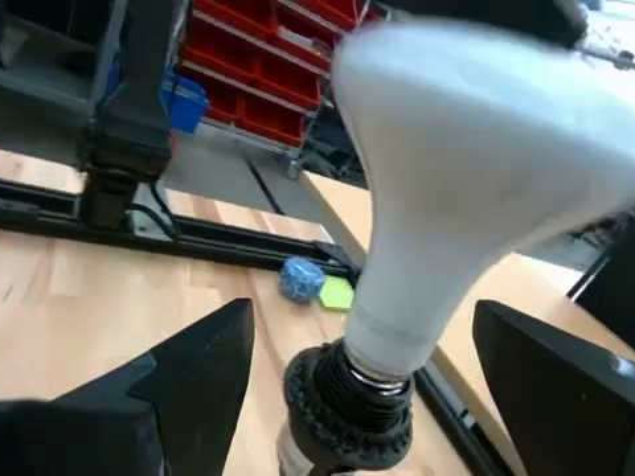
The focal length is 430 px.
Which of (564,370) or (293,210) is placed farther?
(293,210)

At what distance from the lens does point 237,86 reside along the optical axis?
3.140 meters

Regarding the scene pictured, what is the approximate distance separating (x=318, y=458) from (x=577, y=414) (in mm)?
93

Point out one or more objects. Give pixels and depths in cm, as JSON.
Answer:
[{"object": "black socket", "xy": [340, 396], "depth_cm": 13.5}]

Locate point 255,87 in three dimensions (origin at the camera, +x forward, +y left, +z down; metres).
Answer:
(3.171, 0.456, -1.113)

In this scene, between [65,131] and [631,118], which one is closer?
[631,118]

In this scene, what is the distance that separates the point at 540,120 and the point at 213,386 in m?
0.082

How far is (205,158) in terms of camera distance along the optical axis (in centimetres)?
304.6

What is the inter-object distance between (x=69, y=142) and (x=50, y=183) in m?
2.037

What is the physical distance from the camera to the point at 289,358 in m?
0.473

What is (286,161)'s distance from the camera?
3.670 metres

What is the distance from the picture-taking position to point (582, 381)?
0.066 m

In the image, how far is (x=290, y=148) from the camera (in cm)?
359.7

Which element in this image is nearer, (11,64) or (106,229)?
(106,229)

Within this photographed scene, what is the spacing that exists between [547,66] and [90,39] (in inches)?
130.51

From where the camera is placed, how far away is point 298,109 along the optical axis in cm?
339.9

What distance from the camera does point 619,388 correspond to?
0.061 metres

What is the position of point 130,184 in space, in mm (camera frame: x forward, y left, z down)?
(481, 210, -60)
